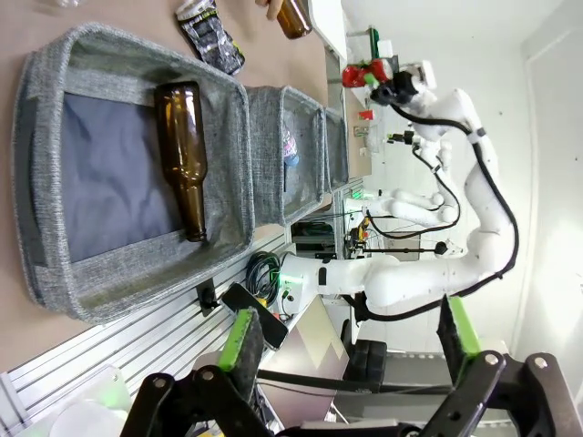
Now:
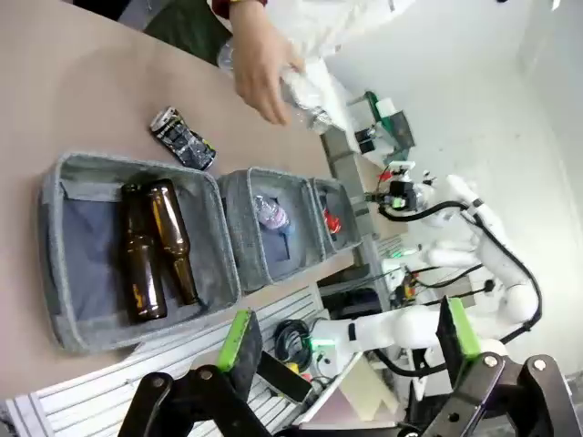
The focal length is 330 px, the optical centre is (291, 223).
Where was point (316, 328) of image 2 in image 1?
[286, 263]
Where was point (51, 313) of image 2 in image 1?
[29, 261]
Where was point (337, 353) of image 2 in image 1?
[302, 293]
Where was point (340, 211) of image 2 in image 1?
[333, 146]
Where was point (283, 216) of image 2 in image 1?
[293, 145]
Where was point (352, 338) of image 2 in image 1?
[323, 282]
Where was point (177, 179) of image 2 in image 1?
[201, 84]
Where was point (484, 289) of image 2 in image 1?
[434, 250]
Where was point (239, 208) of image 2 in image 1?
[261, 132]
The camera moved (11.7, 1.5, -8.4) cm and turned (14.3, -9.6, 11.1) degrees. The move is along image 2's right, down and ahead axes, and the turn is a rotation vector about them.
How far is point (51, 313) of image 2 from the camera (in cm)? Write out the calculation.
Match in image 1: (29, 261)
Lens distortion: too large to triangulate
Depth by eye ≈ 30.5 cm
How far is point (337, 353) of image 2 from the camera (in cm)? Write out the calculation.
Match in image 1: (302, 293)
Lens distortion: too large to triangulate
Depth by eye ≈ 100.8 cm
